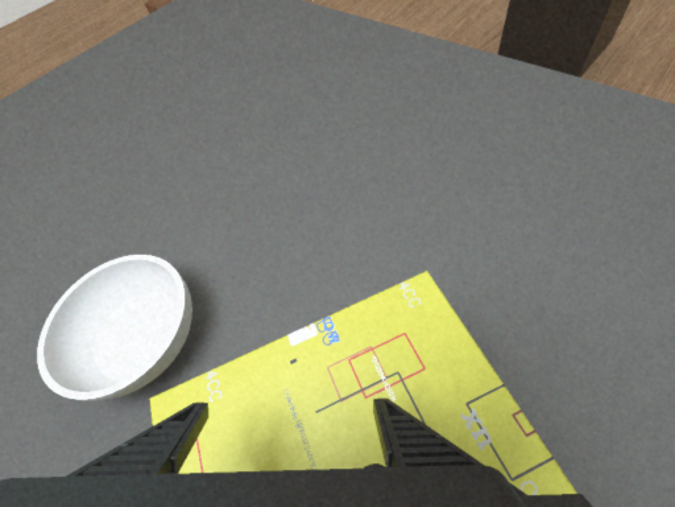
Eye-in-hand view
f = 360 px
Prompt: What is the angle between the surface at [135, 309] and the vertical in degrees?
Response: approx. 90°

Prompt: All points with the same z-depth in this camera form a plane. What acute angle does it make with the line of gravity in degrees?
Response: approx. 57°

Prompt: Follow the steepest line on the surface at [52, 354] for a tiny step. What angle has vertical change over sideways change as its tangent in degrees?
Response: approx. 84°

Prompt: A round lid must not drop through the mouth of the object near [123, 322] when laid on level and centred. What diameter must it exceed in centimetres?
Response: approx. 8.8 cm

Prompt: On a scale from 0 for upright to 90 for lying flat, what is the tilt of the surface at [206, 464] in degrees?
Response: approx. 90°

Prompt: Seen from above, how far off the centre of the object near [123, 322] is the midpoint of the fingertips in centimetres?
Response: approx. 16.0 cm

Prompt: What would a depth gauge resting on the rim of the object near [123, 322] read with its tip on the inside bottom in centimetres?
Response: approx. 2.7 cm

